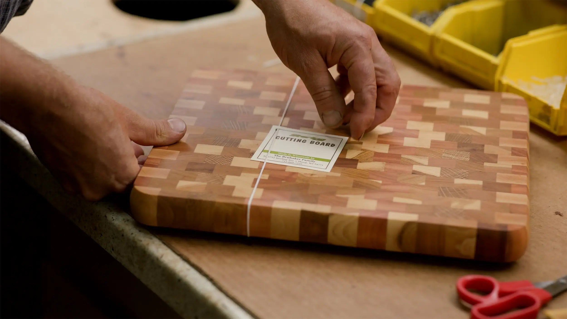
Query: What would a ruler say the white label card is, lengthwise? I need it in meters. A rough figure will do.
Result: 0.08 metres
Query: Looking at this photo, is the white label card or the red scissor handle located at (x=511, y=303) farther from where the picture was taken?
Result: the white label card
